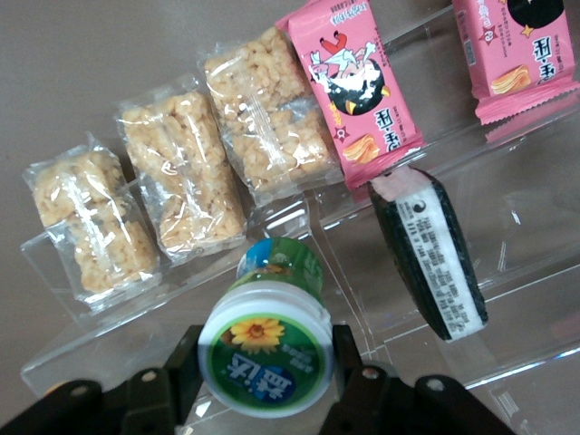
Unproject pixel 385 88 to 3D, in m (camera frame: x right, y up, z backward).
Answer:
(0.054, 0.077, -0.207)

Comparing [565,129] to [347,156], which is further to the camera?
[565,129]

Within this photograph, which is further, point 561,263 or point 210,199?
point 561,263

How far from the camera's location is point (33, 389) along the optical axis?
245mm

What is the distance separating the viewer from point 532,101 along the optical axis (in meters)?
0.211

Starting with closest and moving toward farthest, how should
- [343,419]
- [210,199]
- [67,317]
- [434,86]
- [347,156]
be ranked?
[343,419] < [347,156] < [210,199] < [434,86] < [67,317]

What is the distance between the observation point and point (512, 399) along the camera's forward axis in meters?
0.326

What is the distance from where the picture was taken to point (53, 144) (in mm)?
293

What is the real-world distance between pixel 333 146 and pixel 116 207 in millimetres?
162

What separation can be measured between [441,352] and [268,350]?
0.244 metres

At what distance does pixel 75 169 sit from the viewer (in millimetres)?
250

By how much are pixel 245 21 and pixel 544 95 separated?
209 mm

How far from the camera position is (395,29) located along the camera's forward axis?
0.845 ft

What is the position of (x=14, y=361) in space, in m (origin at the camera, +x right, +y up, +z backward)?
(-0.280, -0.144, -0.347)

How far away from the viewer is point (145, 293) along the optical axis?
0.887ft

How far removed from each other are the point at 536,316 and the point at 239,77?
318 mm

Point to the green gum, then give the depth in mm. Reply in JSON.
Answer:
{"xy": [268, 340], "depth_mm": 133}

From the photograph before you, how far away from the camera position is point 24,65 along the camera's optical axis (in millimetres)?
279
